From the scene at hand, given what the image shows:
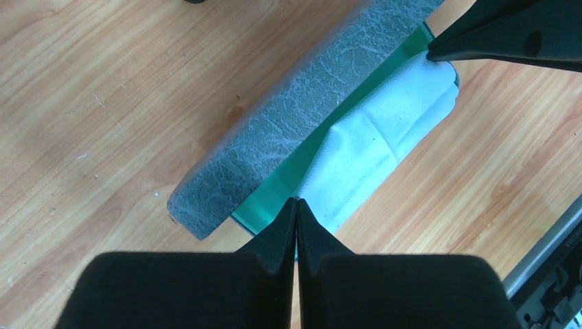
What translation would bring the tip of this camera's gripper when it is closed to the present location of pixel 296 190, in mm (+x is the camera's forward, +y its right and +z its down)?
(28, 1, -5)

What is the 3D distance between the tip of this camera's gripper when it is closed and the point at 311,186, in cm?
2.4

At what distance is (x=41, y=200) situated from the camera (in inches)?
5.89

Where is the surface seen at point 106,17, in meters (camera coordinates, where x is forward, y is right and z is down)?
(0.144, -0.093, -0.074)

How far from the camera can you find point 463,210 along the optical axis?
0.23 metres

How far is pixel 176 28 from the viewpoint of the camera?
6.03 inches

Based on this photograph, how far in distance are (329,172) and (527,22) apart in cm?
10.6

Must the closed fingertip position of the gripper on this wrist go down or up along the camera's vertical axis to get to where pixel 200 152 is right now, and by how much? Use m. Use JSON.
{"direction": "up", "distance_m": 0.027}

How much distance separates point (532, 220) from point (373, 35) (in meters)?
0.26

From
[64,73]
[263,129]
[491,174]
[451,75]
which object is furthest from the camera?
[491,174]

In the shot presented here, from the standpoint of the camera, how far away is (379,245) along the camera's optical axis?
21.5 centimetres

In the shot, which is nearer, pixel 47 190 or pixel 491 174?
pixel 47 190

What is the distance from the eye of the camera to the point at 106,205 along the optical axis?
15.9 cm

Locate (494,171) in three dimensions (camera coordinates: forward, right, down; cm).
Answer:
(23.5, 15.8, 0.3)

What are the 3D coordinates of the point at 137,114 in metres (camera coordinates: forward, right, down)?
(0.155, -0.084, -0.028)

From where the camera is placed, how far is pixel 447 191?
22.4cm

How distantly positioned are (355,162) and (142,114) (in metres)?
0.12

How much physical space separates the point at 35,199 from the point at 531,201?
35.2 centimetres

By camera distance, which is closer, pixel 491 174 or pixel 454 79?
pixel 454 79

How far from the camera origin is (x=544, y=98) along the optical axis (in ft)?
0.78

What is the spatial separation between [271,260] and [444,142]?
187mm

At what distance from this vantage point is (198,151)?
0.549ft

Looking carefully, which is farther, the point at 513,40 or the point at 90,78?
the point at 90,78

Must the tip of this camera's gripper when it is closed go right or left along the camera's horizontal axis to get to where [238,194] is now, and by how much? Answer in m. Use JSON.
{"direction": "left", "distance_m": 0.018}

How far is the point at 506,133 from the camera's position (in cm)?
23.1

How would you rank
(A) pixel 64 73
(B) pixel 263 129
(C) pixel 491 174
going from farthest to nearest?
(C) pixel 491 174, (A) pixel 64 73, (B) pixel 263 129

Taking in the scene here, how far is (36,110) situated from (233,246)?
0.405 ft
